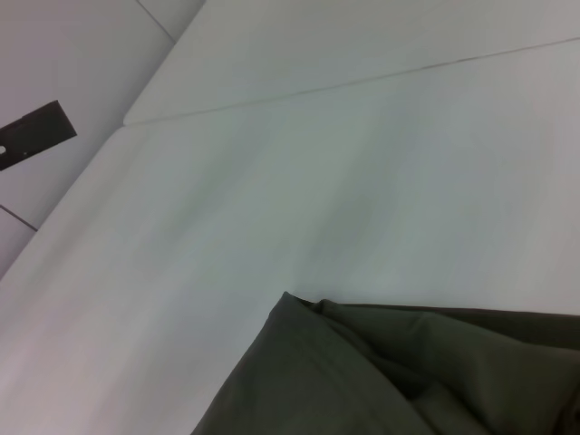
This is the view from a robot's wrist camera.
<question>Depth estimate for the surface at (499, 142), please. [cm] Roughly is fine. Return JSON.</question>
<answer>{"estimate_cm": 36}</answer>
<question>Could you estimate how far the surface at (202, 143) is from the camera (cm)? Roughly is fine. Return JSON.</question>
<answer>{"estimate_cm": 65}</answer>
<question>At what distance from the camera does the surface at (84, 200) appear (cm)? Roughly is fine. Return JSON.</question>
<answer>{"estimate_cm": 78}</answer>
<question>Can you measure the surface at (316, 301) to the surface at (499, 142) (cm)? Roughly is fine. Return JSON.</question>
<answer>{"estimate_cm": 16}</answer>
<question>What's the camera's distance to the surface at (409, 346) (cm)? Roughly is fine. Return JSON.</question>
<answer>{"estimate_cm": 30}</answer>
